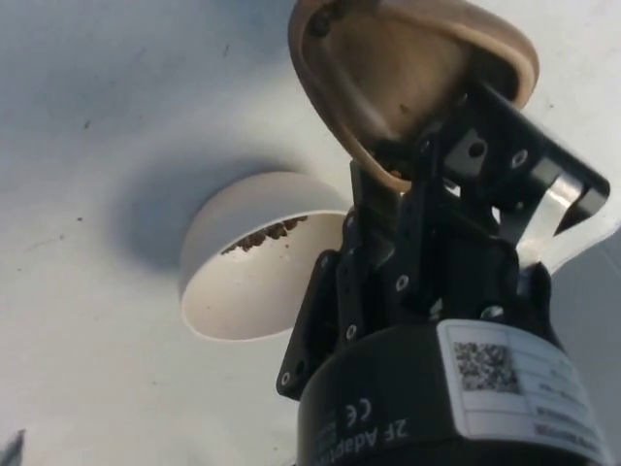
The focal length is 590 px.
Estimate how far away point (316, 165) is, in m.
0.358
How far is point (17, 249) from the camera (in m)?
0.317
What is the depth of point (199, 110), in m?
0.292
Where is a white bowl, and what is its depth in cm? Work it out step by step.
Pixel: (240, 295)
Endpoints: (206, 336), (301, 174)
Size in the image = sqrt((301 - 206)**2 + (336 - 174)**2) = 188 px
Real size ~ 11.1 cm
Depth = focal length * real size / size in the image = 590 * 11.1 / 188 = 34.8 cm
